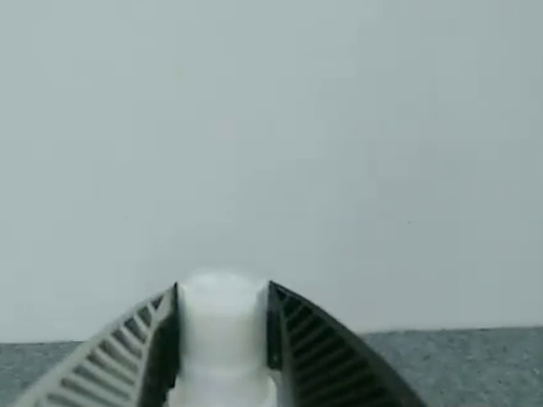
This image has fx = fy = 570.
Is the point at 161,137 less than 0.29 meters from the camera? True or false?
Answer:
False.
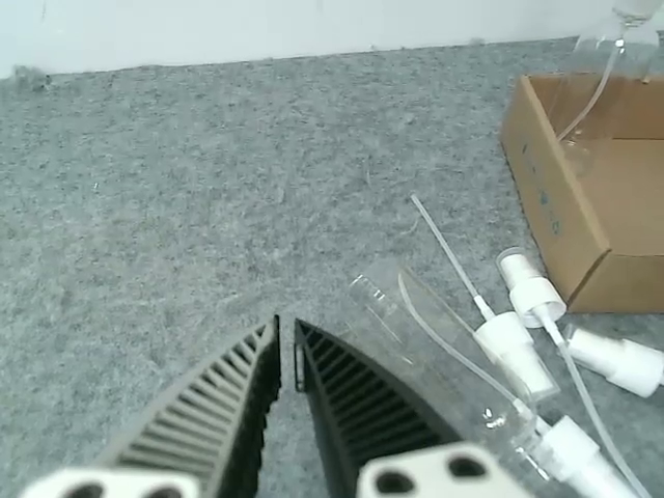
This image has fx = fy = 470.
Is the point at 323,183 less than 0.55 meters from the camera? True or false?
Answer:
True.
